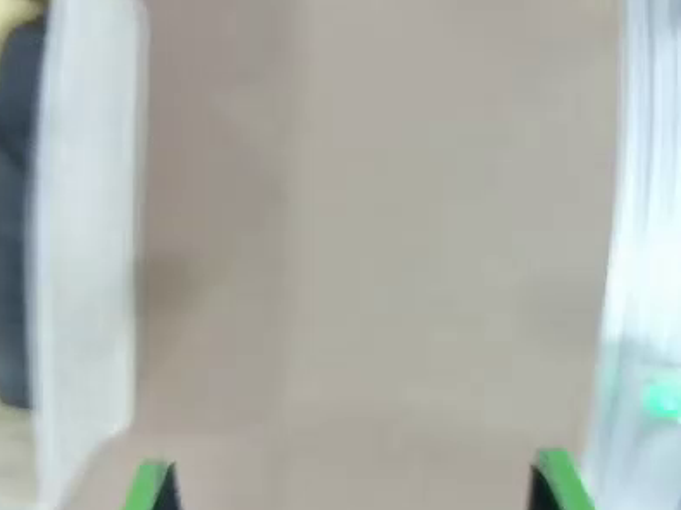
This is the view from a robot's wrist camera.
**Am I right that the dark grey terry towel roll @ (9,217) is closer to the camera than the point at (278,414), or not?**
yes

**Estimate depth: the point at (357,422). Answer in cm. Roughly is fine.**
Approximately 39 centimeters.

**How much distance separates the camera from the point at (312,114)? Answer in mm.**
It's 373 millimeters away.

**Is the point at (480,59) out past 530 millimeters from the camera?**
no

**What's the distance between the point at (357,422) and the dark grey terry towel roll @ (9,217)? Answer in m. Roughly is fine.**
0.24 meters

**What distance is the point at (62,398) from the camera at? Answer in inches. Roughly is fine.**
Close to 10 inches.

